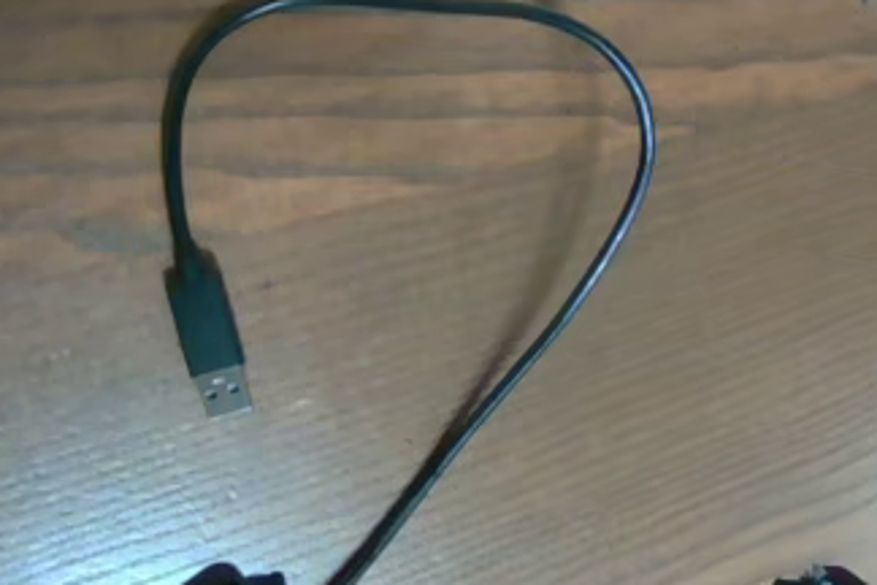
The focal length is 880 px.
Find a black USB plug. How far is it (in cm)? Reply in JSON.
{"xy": [201, 304], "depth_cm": 24.5}
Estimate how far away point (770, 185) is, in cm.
34.2
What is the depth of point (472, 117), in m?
0.284
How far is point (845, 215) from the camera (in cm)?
36.2
